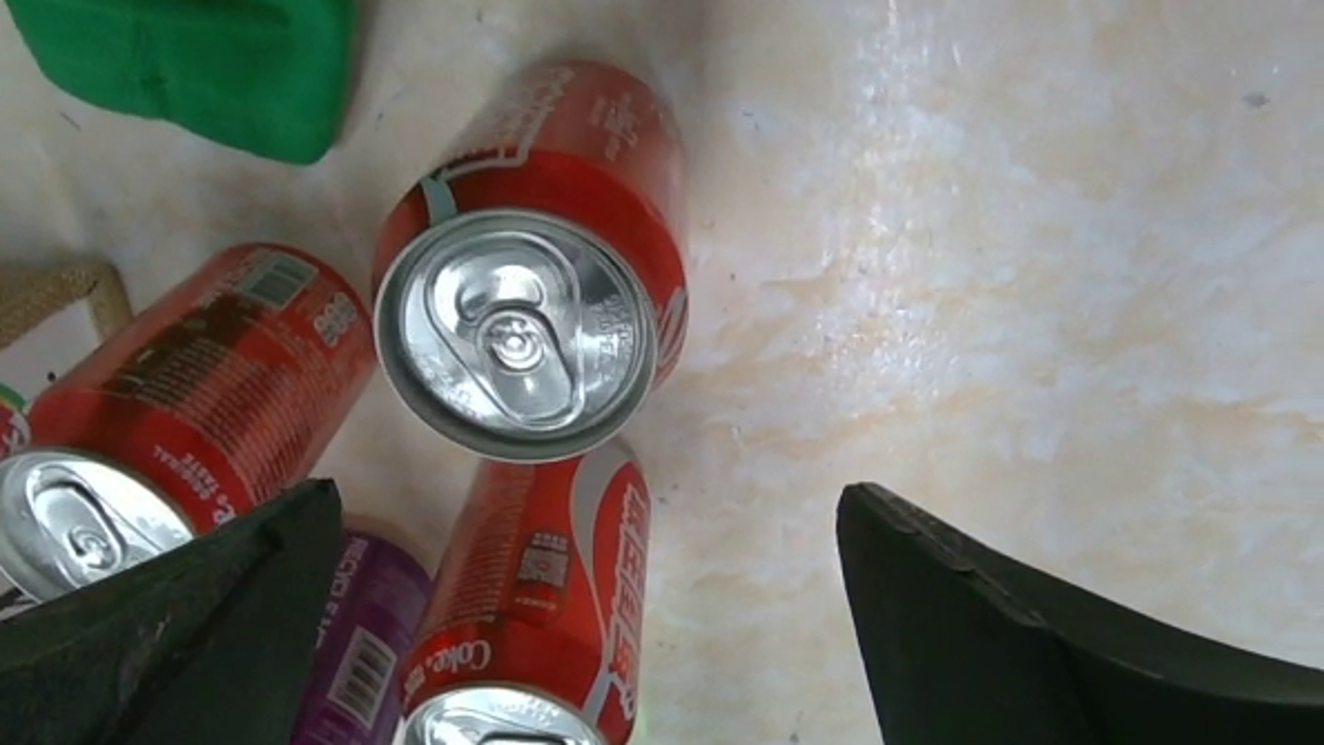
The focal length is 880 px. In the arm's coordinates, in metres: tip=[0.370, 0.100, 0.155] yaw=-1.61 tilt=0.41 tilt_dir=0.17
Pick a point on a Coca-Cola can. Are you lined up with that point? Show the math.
Coca-Cola can: pixel (524, 661)
Where the gripper would land: (601, 407)
Error right in the image ≈ -0.019 m
Error up in the image ≈ -0.079 m
Image right, in the arm's axes = (cos(yaw), sin(yaw)) = (cos(-1.61), sin(-1.61)) = (-0.039, -0.999)
Image up, in the arm's axes = (-sin(yaw), cos(yaw)) = (0.999, -0.039)
Move = error right × image right + error up × image up = -0.019 × (-0.039, -0.999) + (-0.079) × (0.999, -0.039) = (-0.078, 0.022) m
Goal = tip + move = (0.370, 0.100) + (-0.078, 0.022) = (0.292, 0.122) m
Distance to move = √((-0.078)² + 0.022²) = 0.081 m
Lined up (within 0.02 m)? 0.081 ≥ 0.02, so no
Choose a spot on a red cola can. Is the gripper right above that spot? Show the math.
Red cola can: pixel (212, 404)
Where the gripper would land: (601, 407)
Error right in the image ≈ -0.096 m
Error up in the image ≈ -0.020 m
Image right, in the arm's axes = (cos(yaw), sin(yaw)) = (cos(-1.61), sin(-1.61)) = (-0.039, -0.999)
Image up, in the arm's axes = (-sin(yaw), cos(yaw)) = (0.999, -0.039)
Move = error right × image right + error up × image up = -0.096 × (-0.039, -0.999) + (-0.020) × (0.999, -0.039) = (-0.016, 0.097) m
Goal = tip + move = (0.370, 0.100) + (-0.016, 0.097) = (0.354, 0.197) m
Distance to move = √((-0.016)² + 0.097²) = 0.098 m
Lined up (within 0.02 m)? 0.098 ≥ 0.02, so no
